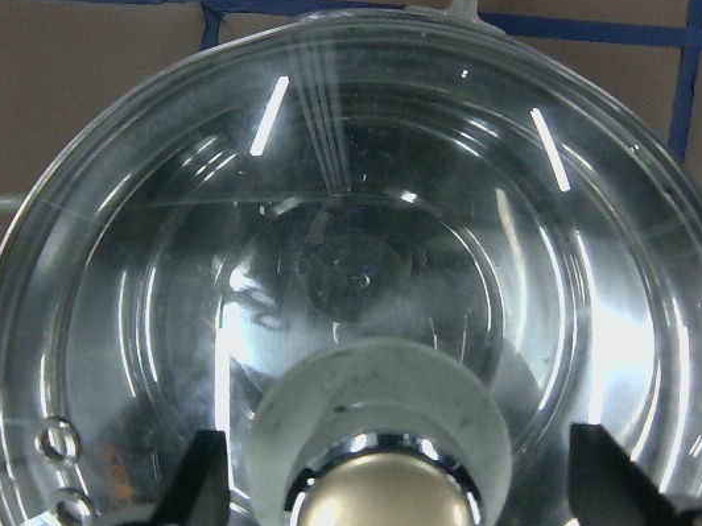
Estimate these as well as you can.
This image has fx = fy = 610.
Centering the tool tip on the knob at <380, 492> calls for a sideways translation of 5 millimeters to the left.
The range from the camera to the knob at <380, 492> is 127 millimeters.
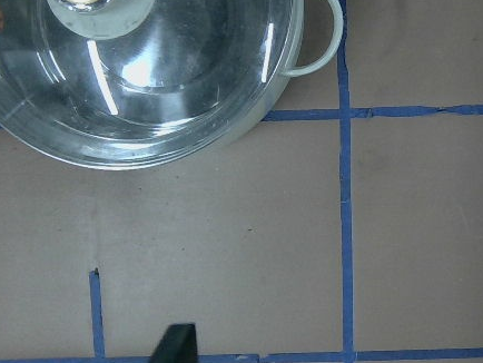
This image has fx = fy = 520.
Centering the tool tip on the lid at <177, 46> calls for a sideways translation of 124 millimeters to the left.
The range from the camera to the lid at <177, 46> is 418 millimeters.
